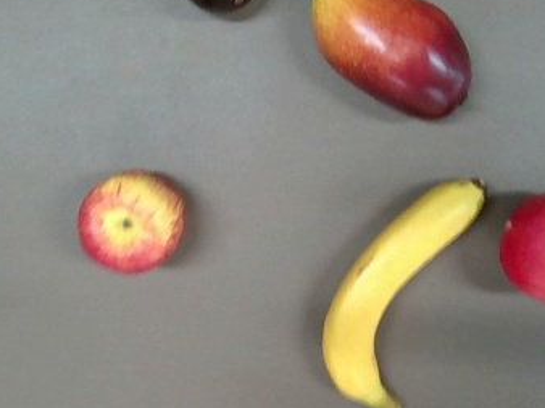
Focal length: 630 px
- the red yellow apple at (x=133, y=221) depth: 16.7in
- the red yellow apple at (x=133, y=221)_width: 2.9in
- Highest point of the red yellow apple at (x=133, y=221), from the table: 2.5in
